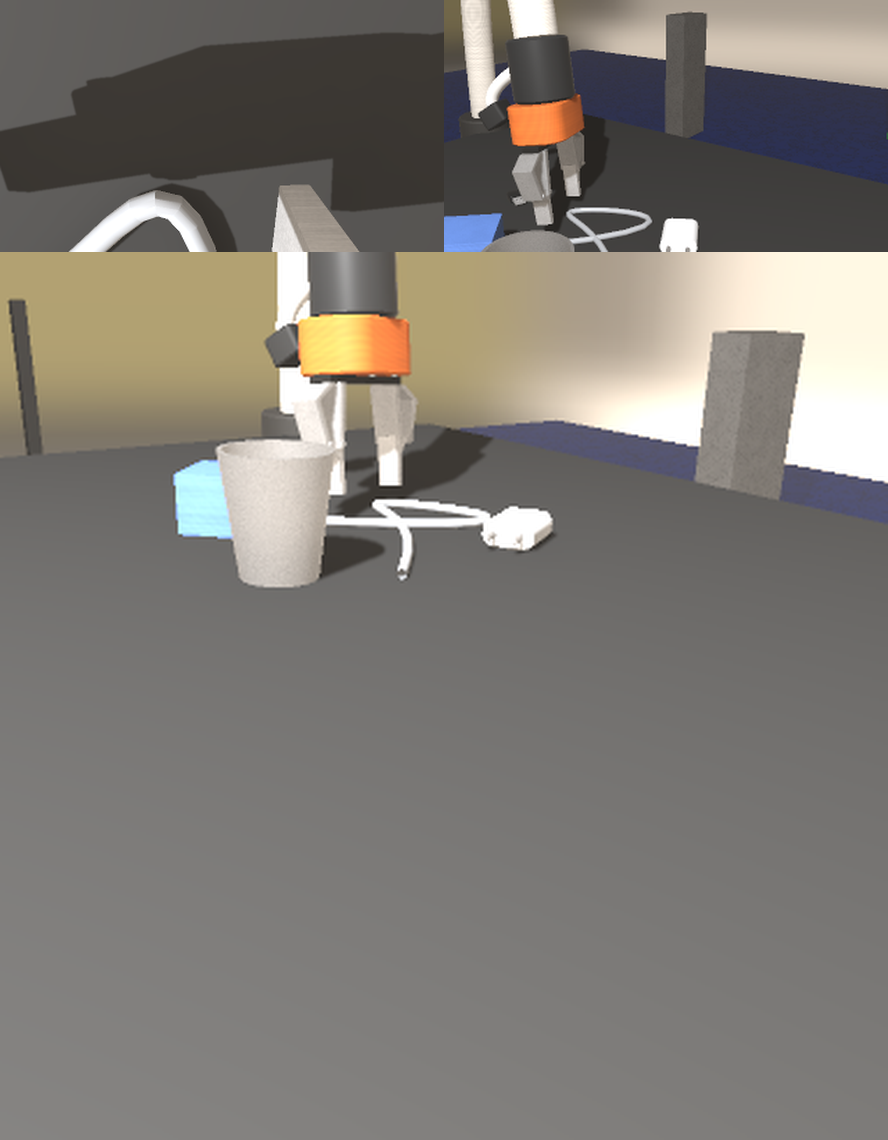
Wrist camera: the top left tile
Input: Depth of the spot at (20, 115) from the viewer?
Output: Approx. 11 centimetres.
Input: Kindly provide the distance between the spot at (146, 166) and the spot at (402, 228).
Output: Approx. 6 centimetres.
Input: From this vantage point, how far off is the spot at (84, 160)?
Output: Approx. 12 centimetres.
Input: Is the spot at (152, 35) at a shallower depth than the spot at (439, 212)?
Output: Yes.
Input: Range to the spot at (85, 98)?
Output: Approx. 11 centimetres.
